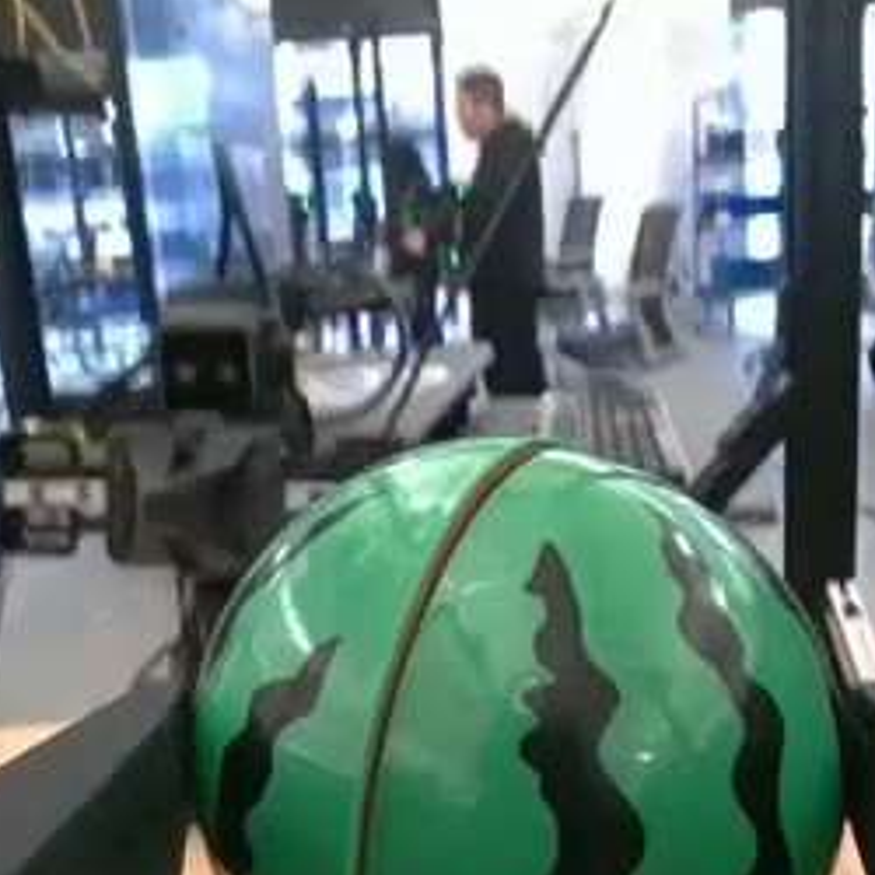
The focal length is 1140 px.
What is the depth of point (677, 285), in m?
4.850
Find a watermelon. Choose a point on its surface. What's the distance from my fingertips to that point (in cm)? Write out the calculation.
Where the fingertips would meet: at (533, 743), depth ≈ 11.0 cm
Watermelon: at (519, 757), depth ≈ 8.6 cm
Forward = object depth - fingertip depth = 8.6 - 11.0 = -2.4 cm
Right of the fingertips ≈ -0.3 cm
Down from the fingertips ≈ -0.3 cm
Distance = √(forward² + right² + down²) = √((-2.4)² + (-0.3)² + (-0.3)²) = 2.4 cm
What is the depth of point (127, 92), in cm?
103.3
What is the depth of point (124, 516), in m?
0.481
